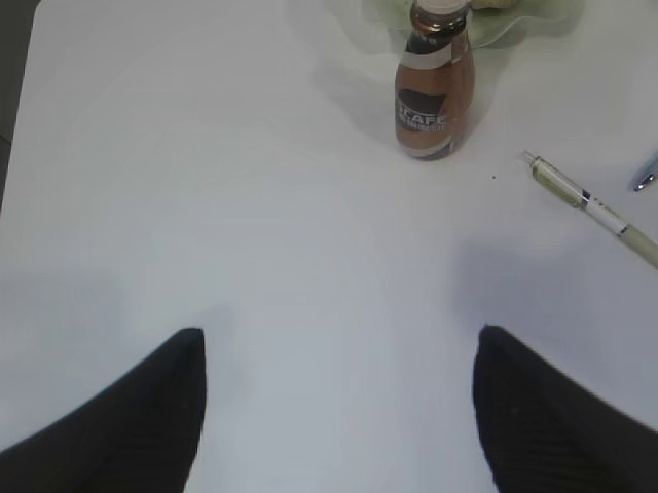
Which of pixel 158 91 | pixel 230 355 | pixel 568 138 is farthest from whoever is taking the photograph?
pixel 158 91

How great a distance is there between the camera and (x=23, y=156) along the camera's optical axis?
19.41 inches

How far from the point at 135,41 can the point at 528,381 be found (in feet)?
1.805

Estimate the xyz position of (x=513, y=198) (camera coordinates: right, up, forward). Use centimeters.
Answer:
(14.8, 2.5, 40.8)

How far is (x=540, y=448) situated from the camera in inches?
3.40

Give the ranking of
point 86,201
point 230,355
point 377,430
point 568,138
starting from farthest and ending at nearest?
point 86,201, point 568,138, point 230,355, point 377,430

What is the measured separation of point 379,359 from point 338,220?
119 millimetres

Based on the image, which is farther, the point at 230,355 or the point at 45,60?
the point at 45,60

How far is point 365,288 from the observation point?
39.6 centimetres

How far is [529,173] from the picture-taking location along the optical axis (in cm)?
41.5

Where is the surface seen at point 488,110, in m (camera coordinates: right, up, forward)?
(0.139, 0.105, 0.444)

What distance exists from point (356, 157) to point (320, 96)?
7.7 centimetres

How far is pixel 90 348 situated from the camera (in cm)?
40.8

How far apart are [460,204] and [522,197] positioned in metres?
0.049

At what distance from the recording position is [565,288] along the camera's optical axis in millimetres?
376

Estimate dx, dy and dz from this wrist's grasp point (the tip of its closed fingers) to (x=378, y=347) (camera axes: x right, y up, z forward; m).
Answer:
(0.034, -0.056, 0.257)

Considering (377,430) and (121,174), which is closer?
(377,430)

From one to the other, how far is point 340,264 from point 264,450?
5.79 inches

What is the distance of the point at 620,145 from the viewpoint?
41.4cm

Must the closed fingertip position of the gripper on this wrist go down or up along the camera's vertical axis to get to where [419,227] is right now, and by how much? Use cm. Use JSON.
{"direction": "up", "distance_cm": 3.4}

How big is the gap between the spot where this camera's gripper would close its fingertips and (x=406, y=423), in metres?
0.261

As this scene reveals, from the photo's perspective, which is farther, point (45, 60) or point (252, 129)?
point (45, 60)

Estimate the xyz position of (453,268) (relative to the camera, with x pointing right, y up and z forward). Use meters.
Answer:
(0.096, -0.030, 0.393)

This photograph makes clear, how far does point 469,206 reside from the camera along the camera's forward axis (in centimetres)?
41.1

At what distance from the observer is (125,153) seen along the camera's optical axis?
18.84 inches

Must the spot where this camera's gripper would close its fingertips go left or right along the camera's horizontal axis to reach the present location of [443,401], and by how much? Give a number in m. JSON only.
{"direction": "right", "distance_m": 0.078}

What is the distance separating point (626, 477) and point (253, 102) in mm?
459
